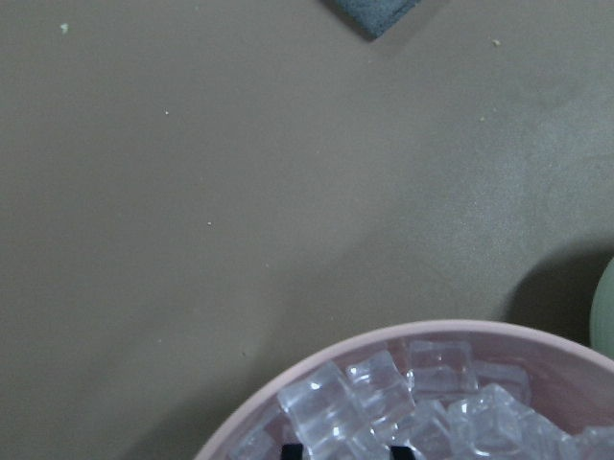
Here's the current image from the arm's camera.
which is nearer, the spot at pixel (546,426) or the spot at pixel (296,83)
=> The spot at pixel (546,426).
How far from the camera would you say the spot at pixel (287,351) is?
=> 23.5 centimetres.
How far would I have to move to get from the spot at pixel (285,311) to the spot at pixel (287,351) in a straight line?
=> 2.0 centimetres.
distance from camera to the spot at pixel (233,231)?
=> 24.6 centimetres.
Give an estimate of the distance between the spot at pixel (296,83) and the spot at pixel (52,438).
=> 23.2 centimetres.
